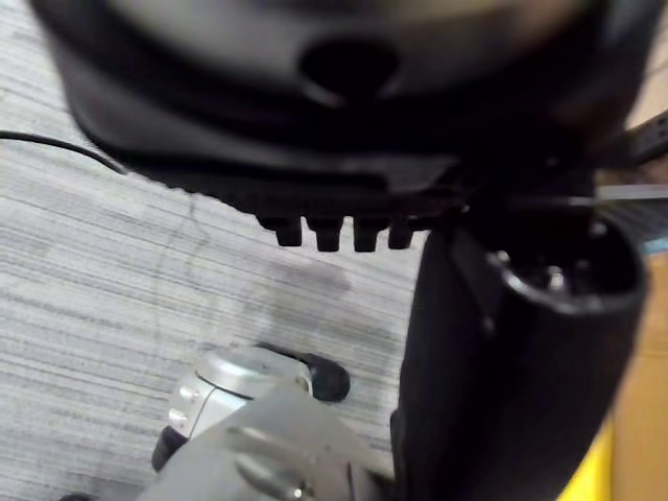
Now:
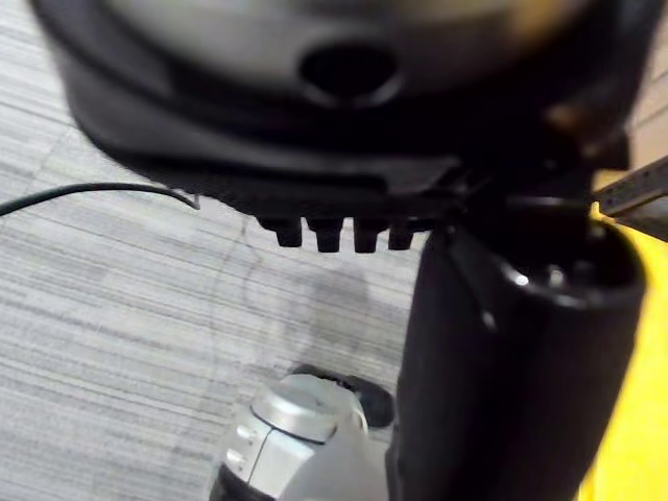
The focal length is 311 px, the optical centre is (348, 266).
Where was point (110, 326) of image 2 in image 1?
[54, 303]
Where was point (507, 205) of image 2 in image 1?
on the gripper
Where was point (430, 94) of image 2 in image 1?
on the gripper
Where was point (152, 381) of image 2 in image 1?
[101, 360]
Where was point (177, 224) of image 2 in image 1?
[128, 199]
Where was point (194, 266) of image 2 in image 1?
[146, 243]
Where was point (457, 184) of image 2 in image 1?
on the gripper
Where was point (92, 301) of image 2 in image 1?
[35, 276]
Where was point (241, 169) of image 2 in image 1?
on the gripper
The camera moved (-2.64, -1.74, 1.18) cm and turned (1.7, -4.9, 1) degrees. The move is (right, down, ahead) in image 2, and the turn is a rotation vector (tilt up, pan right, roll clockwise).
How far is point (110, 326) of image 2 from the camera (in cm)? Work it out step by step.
In image 1: (54, 303)
Lens distortion: small
Without the rotation = (54, 303) rotated by (-1.7, 4.9, -1) degrees = (100, 314)
Disparity in y = 314 − 326 = -12 px
Pixels from centre = 314 − 266 = 48 px
Depth = (focal length × move down − pixels from centre × move ahead) / disparity = (311 × (-1.74) − 48 × 1.18) / (-12) = (-541.14 − 56.64) / (-12) = -597.78 / (-12) = 49.8 cm
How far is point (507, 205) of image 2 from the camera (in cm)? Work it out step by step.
In image 1: it moves with the camera, so can't triangulate
Estimated depth ≈ 5.9 cm
